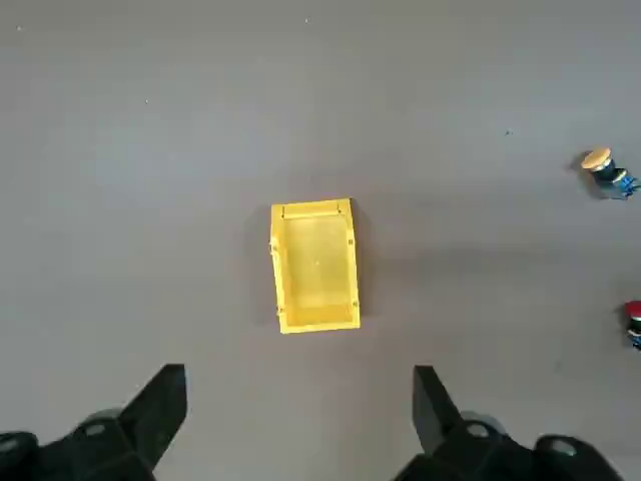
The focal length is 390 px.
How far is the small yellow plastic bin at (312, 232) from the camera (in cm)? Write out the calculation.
Physical span ≈ 18.9 cm
Opposite edges: (309, 202), (319, 330)
Apparent span = √((319 - 309)² + (330 - 202)²) = 128 px
Depth = focal length × physical span / apparent span = 390 × 18.9 / 128 = 57.6 cm
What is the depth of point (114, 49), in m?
0.551
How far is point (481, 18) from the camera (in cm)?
54.5
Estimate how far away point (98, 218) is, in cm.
59.6
